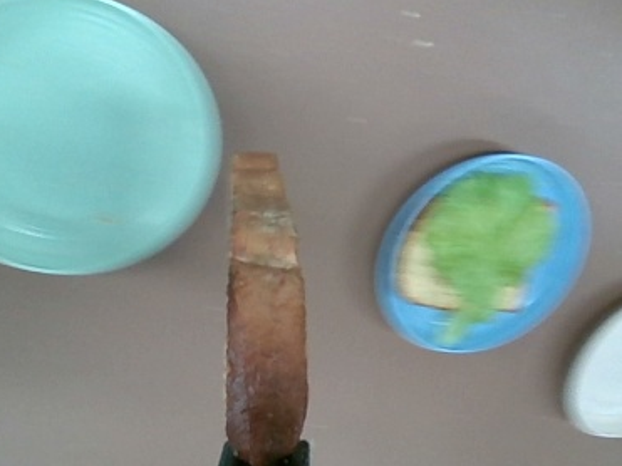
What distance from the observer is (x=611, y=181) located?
1.900ft

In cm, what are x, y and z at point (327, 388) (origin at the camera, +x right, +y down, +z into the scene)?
(1.5, 13.9, 58.1)

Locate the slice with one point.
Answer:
(267, 326)

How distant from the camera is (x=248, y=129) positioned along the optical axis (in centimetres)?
47.2

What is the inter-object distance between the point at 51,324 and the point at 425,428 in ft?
1.184

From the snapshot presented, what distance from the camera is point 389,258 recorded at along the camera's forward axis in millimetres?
534

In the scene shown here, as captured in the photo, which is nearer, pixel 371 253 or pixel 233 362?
pixel 233 362

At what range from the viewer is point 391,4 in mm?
465

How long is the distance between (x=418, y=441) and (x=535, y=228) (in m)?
0.240

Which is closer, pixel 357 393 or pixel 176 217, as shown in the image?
pixel 176 217

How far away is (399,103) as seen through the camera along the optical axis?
0.496m

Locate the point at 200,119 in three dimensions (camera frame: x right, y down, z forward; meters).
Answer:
(-0.076, -0.077, 0.443)

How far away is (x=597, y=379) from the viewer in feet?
2.180

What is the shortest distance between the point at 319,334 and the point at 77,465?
0.232 m

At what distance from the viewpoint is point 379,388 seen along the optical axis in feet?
1.962

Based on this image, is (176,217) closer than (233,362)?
No

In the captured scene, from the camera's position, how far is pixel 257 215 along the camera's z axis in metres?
0.167

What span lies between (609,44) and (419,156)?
0.180 m
